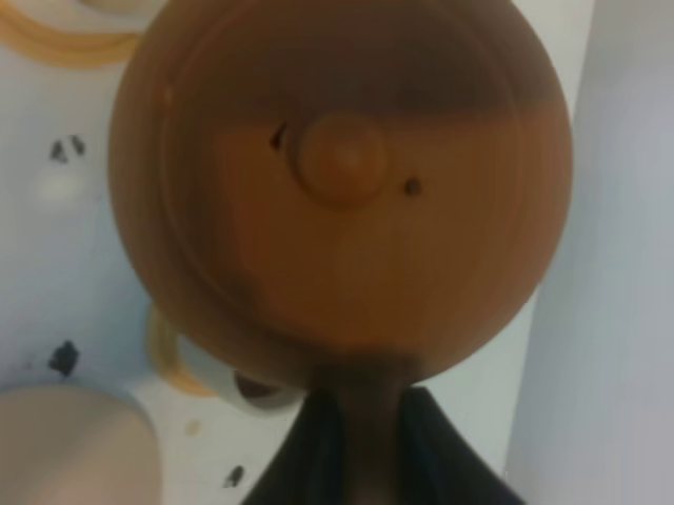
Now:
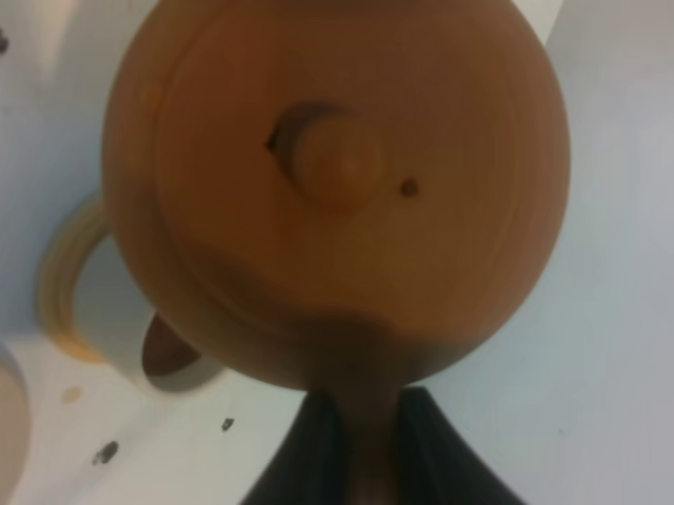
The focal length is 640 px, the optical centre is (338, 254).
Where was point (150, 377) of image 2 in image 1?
[248, 399]
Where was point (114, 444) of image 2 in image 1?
[239, 468]
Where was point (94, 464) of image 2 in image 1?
[225, 487]
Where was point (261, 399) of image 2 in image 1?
hidden
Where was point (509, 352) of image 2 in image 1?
[619, 334]
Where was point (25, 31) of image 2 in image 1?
[96, 133]
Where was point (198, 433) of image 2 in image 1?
hidden
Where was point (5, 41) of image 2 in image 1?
[82, 144]
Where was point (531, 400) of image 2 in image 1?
[652, 378]
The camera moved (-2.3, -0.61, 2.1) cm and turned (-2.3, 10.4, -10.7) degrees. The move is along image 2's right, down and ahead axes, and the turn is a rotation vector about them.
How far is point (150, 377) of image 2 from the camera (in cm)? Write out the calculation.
Same point in image 1: (248, 399)
Lens distortion: small
With the camera's turn undone = (248, 399) rotated by (2.3, -10.4, 10.7) degrees = (102, 347)
Disparity in x = 102 - 150 = -48 px
Pixels from centre = 102 - 338 = -236 px
Depth = (focal length * move right - pixels from centre * move ahead) / disparity = (640 * (-2.3) - (-236) * 2.1) / (-48) = (-1472 - (-495.6)) / (-48) = -976.4 / (-48) = 20.3 cm
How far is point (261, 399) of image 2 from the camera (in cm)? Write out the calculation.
Same point in image 1: hidden, so can't triangulate
Depth ≈ 33.3 cm
